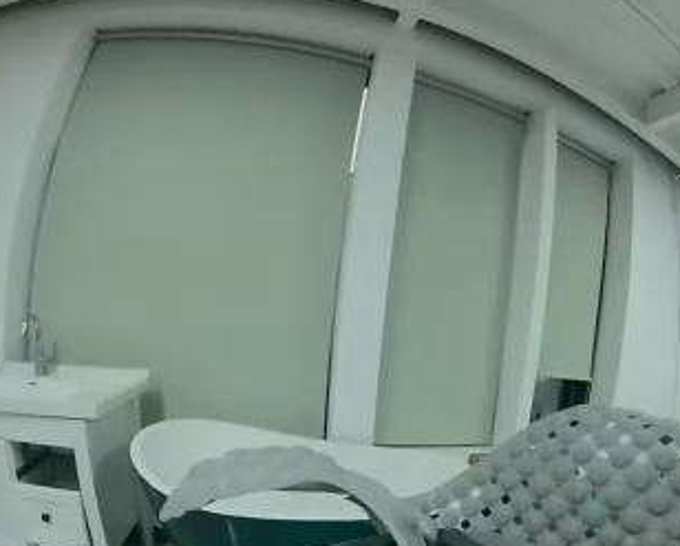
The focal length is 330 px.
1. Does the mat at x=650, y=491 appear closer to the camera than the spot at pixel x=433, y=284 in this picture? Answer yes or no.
yes
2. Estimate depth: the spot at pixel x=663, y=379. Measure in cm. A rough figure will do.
170cm
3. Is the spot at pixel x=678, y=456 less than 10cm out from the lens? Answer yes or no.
no
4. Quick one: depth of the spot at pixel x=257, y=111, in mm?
1728mm
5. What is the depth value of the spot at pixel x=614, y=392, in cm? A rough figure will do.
163cm
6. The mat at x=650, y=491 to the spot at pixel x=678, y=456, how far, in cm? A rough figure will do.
4cm
